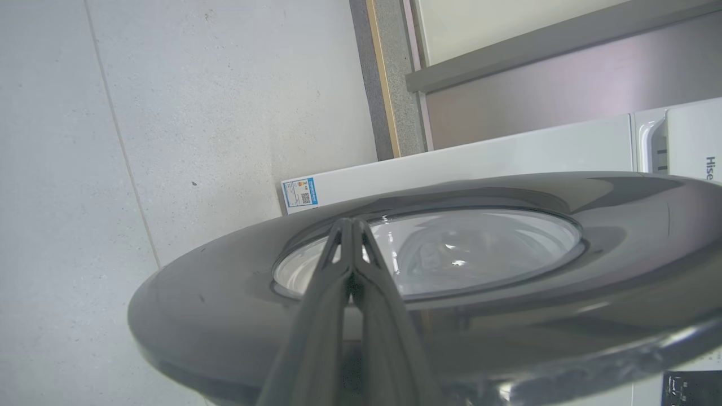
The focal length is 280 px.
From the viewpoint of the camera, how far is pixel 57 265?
388mm

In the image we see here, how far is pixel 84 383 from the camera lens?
1.283 ft

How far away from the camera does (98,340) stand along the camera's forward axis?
1.372 ft

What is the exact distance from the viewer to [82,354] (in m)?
0.396

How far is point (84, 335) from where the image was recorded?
403 mm

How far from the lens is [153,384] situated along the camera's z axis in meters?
0.475
